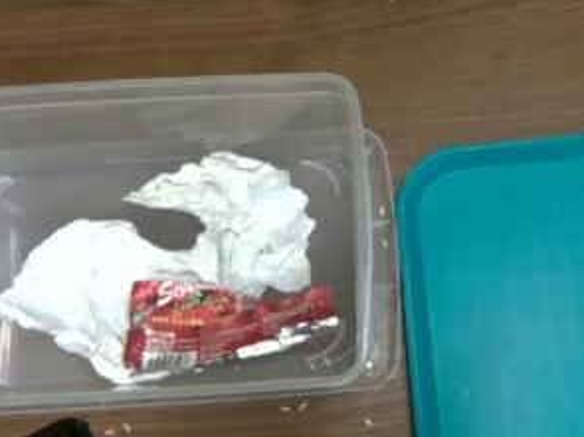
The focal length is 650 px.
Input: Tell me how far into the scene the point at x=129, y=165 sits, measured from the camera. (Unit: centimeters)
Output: Roughly 50.1 cm.
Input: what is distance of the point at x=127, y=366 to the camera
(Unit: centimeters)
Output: Roughly 42.4 cm.
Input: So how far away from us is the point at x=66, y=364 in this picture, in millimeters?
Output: Roughly 476 mm.
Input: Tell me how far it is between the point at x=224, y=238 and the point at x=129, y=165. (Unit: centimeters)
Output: Roughly 9.6 cm.
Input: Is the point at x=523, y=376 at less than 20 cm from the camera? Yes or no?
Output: No.
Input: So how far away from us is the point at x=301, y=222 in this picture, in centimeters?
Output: Roughly 46.5 cm.
